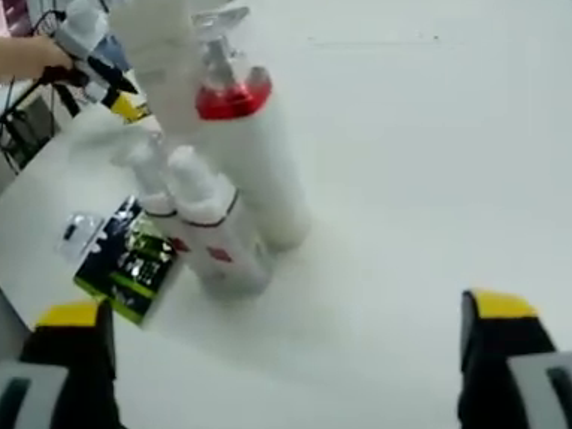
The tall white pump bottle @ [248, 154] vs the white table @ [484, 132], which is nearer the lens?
the tall white pump bottle
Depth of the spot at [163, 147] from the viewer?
15.4 cm
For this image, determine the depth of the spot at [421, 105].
30.7 cm
